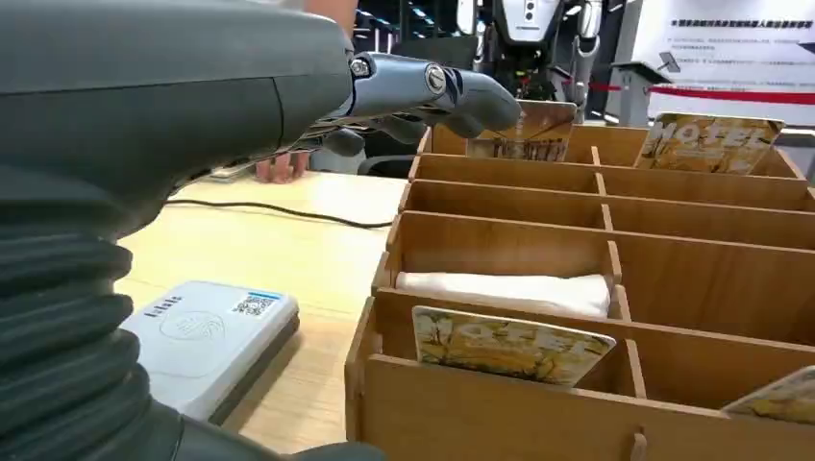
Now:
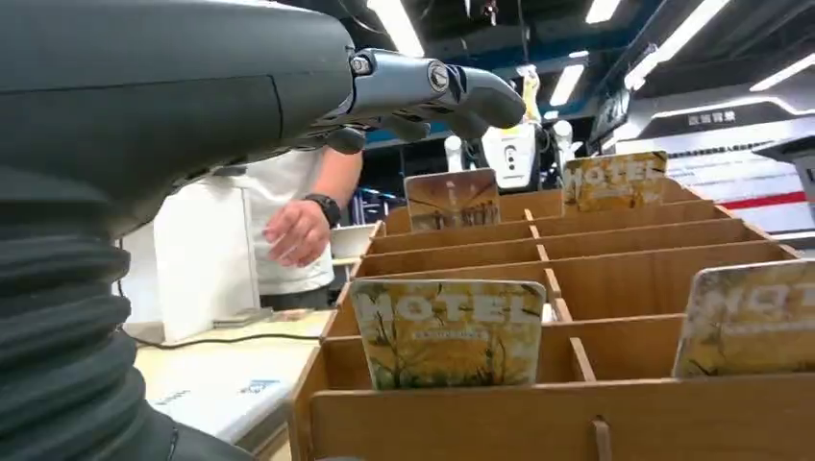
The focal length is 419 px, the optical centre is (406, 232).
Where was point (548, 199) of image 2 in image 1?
[619, 137]
